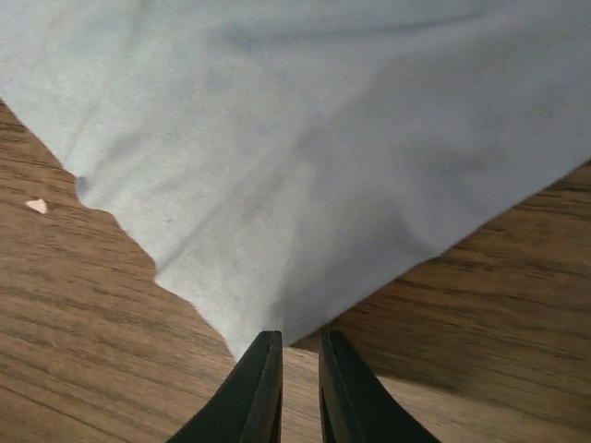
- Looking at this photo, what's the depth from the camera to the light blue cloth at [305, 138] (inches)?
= 3.2
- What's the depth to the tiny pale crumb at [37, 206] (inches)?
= 4.6
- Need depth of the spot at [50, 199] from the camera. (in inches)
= 4.5
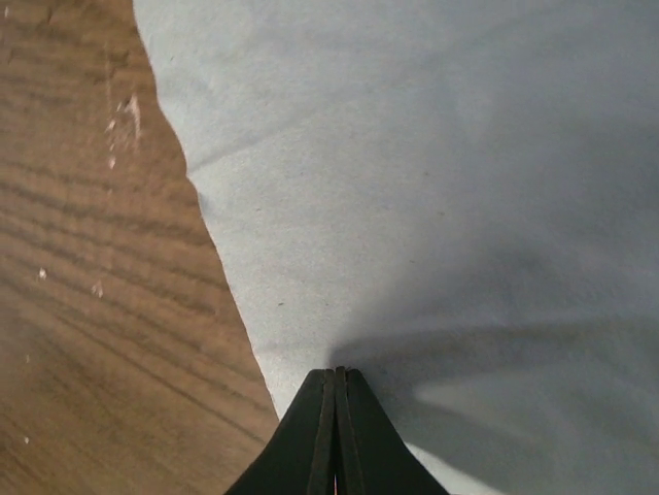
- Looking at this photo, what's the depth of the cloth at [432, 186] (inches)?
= 3.1
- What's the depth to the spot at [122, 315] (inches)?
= 5.3
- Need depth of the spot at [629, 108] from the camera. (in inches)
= 2.3
